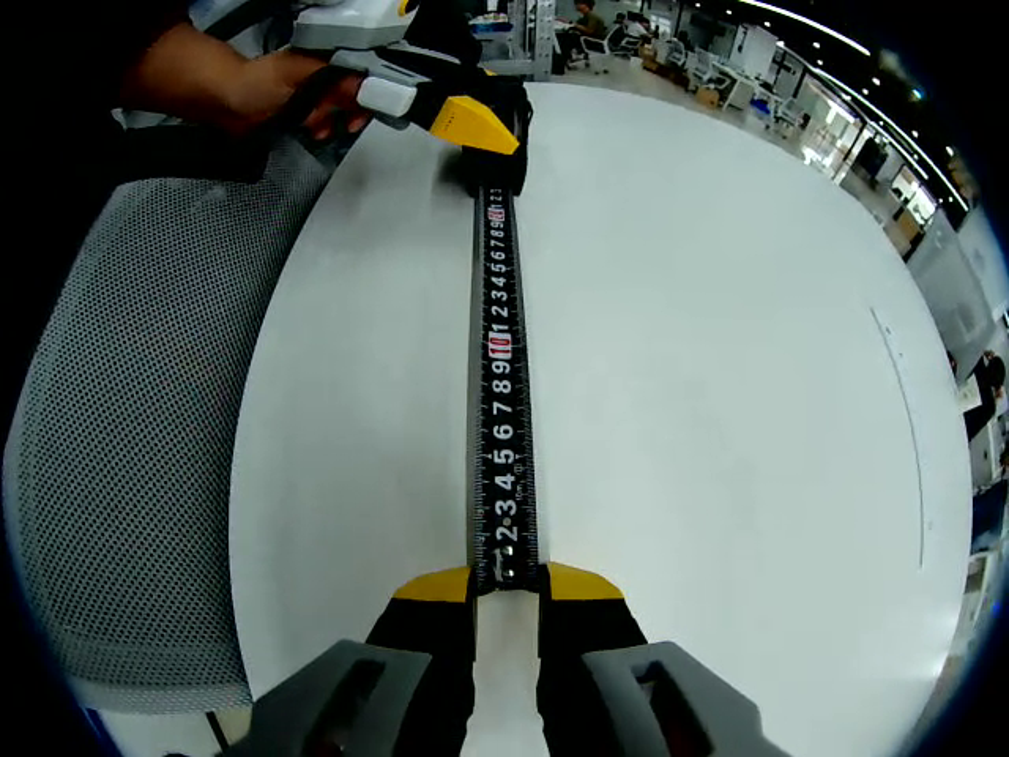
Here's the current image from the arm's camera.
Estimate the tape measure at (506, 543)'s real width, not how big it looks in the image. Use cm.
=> 2
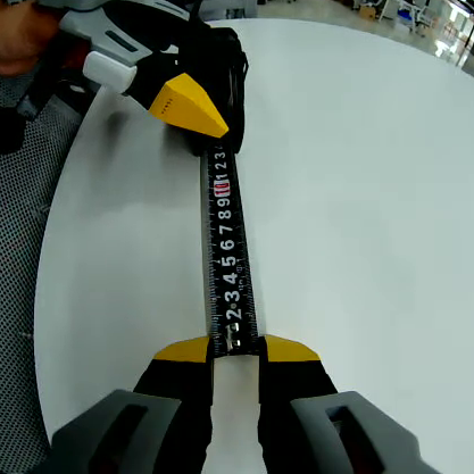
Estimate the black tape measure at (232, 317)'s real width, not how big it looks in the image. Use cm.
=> 2
